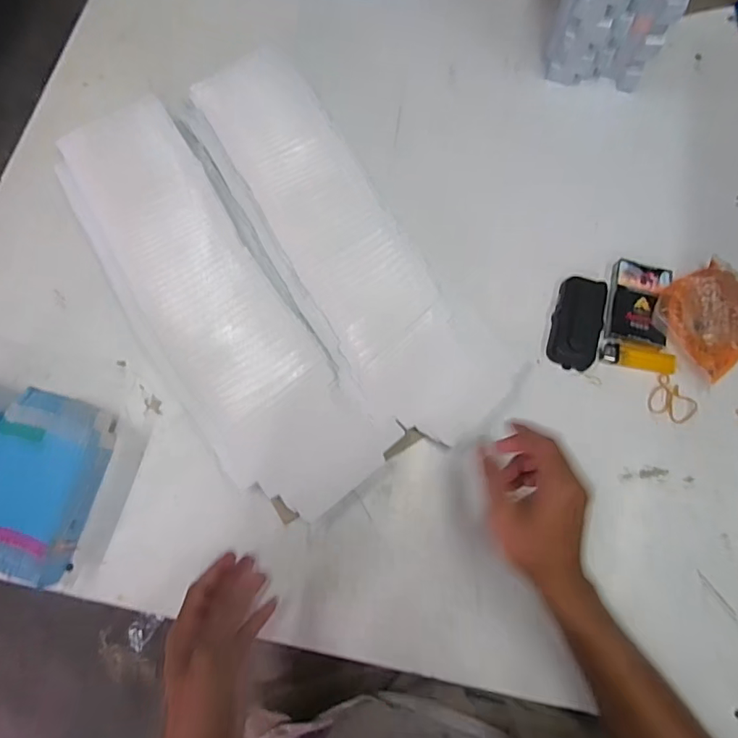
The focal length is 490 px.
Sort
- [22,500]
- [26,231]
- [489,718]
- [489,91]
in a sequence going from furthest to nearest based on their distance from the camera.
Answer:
[489,91]
[26,231]
[489,718]
[22,500]

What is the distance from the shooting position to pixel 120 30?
2.065 ft

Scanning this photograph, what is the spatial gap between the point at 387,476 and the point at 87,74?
622 millimetres

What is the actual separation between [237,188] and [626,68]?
515mm

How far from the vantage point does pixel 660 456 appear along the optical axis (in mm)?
512

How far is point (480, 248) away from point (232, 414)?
331 millimetres

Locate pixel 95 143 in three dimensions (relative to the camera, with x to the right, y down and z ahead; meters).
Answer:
(-0.327, -0.269, 0.582)

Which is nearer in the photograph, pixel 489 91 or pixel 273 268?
pixel 273 268

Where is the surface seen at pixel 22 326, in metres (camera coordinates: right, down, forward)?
(-0.380, -0.047, 0.534)

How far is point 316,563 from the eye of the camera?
0.479 metres

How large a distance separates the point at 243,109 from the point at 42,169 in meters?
0.246

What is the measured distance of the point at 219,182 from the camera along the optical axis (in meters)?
0.565

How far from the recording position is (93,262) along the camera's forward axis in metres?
0.561

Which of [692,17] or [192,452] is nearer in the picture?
[192,452]

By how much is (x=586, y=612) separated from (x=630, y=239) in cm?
42.6

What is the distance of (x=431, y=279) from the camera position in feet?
1.791

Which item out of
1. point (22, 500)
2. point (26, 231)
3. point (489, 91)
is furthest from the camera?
point (489, 91)

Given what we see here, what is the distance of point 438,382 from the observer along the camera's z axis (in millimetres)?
516

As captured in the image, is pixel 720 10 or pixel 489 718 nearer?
pixel 489 718

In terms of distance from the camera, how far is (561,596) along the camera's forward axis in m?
0.378

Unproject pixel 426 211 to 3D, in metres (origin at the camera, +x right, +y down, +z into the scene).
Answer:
(0.066, -0.183, 0.562)

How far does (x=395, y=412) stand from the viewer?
1.668ft

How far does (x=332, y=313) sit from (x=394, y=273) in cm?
8.3
